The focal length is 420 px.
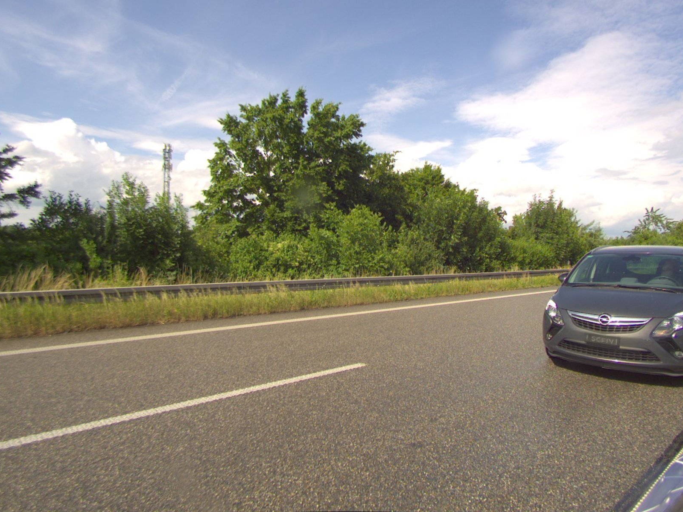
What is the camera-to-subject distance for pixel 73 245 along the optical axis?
12694 millimetres

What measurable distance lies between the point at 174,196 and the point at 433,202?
18.0m

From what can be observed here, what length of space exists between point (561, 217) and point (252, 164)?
24115 mm

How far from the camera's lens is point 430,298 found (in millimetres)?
14088

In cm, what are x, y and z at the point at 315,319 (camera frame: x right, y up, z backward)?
(-56, -136, -947)

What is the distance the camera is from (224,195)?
2286 centimetres

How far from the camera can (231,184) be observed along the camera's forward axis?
2146 centimetres

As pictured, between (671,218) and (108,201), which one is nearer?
(108,201)

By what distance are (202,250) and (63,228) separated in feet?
13.9

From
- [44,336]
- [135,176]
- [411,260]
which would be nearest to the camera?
[44,336]

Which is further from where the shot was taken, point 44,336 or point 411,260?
point 411,260

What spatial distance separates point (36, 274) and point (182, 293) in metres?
3.74

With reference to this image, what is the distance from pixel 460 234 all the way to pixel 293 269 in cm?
996

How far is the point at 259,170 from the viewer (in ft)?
79.4

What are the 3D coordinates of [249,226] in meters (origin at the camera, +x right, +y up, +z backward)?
(-4.92, 1.51, -22.69)

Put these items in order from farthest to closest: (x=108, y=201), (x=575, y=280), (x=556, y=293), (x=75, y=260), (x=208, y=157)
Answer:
1. (x=208, y=157)
2. (x=108, y=201)
3. (x=75, y=260)
4. (x=575, y=280)
5. (x=556, y=293)

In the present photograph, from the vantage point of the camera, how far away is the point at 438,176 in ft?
103

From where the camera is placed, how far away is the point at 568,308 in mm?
5408

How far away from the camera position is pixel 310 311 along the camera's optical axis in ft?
35.8

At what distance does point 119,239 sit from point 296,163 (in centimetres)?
1036

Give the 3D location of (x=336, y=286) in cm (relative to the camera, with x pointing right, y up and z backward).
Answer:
(-14, -88, -1297)

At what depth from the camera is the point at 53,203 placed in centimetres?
1429
